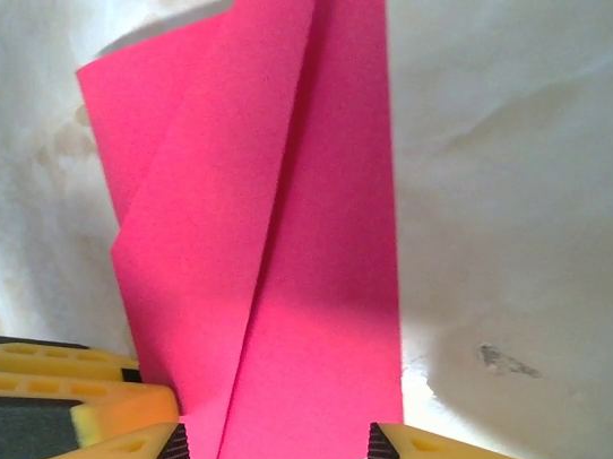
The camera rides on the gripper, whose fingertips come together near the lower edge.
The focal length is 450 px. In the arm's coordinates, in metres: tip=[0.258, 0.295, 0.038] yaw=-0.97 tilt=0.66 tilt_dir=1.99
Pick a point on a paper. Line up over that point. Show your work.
Paper: at (255, 257)
Going straight down, the gripper lands at: (346, 383)
Error right in the image: about -0.027 m
Error up in the image: about 0.029 m
Image right, in the arm's axes = (cos(yaw), sin(yaw)) = (cos(-0.97), sin(-0.97)) = (0.565, -0.825)
Image up, in the arm's axes = (-sin(yaw), cos(yaw)) = (0.825, 0.565)
Move = error right * image right + error up * image up = -0.027 * (0.565, -0.825) + 0.029 * (0.825, 0.565) = (0.009, 0.039) m
New position = tip + move = (0.258, 0.295) + (0.009, 0.039) = (0.267, 0.334) m
Distance to move = sqrt(0.009^2 + 0.039^2) = 0.040 m
Already lined up (within 0.02 m)? 0.040 >= 0.02, so no
